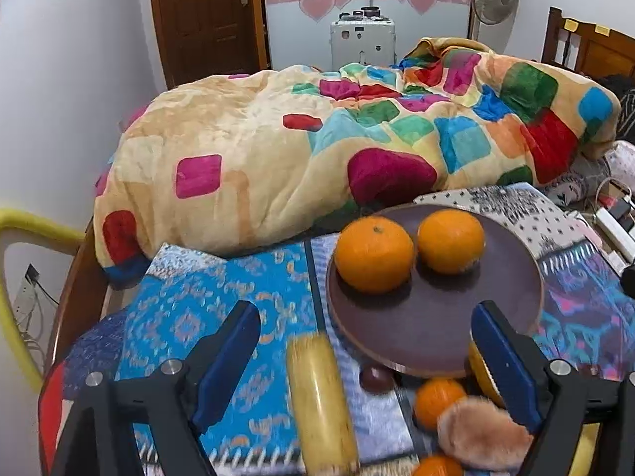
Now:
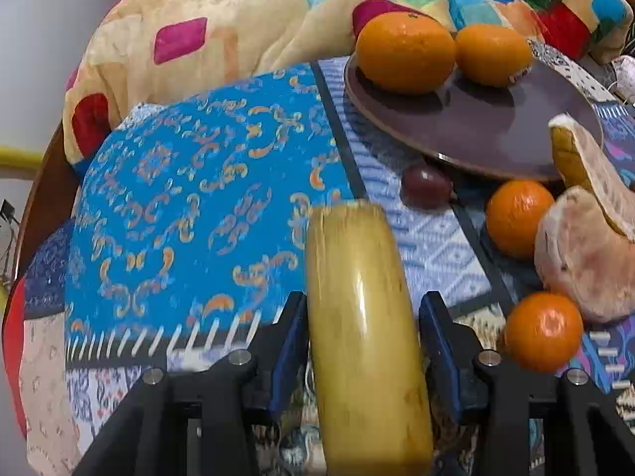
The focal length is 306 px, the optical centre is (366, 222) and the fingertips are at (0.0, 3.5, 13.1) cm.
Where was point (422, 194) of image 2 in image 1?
[372, 385]
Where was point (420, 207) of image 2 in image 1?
[371, 391]
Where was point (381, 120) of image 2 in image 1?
[349, 331]
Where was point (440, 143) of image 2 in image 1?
[390, 349]
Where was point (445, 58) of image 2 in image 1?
[402, 269]
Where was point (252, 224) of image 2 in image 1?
[262, 395]
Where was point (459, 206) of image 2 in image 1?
[401, 388]
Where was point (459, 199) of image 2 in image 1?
[401, 383]
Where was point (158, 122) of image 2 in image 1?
[186, 288]
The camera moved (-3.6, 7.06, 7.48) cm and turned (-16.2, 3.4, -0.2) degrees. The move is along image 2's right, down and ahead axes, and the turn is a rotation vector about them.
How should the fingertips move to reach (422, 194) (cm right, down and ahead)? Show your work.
Same point in image 1: (372, 385)
Lens distortion: too large to triangulate
Estimated depth ≈ 14.7 cm
Right of the camera = (x - centre x) · depth / focal length = (422 - 366) · 14.7 / 306 = 2.7 cm
Down from the camera = (y - centre y) · depth / focal length = (194 - 222) · 14.7 / 306 = -1.3 cm
Offset = (right, down, depth) - fingertips = (2.7, -1.3, 14.7) - (0.0, 3.5, 13.1) = (2.7, -4.8, 1.6) cm
Is that point where the fingertips would close? no
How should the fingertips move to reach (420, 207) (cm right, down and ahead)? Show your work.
Same point in image 1: (371, 391)
Lens distortion: too large to triangulate
Estimated depth ≈ 15.2 cm
Right of the camera = (x - centre x) · depth / focal length = (420 - 366) · 15.2 / 306 = 2.7 cm
Down from the camera = (y - centre y) · depth / focal length = (207 - 222) · 15.2 / 306 = -0.7 cm
Offset = (right, down, depth) - fingertips = (2.7, -0.7, 15.2) - (0.0, 3.5, 13.1) = (2.7, -4.2, 2.1) cm
Is that point where the fingertips would close? no
